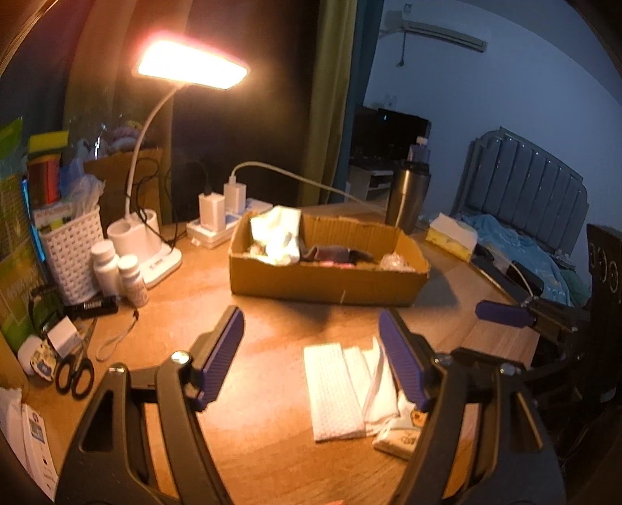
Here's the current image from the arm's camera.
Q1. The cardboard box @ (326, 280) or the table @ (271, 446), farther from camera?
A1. The cardboard box is the more distant one.

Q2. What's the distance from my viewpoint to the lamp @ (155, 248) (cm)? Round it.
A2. The camera is 31 cm from the lamp @ (155, 248).

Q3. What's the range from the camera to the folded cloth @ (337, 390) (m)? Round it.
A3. Maybe 0.20 m.

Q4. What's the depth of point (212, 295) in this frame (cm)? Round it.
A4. Its depth is about 29 cm.

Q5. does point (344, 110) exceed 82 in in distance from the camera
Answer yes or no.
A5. No

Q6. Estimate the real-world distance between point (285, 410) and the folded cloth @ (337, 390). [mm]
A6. About 51 mm.

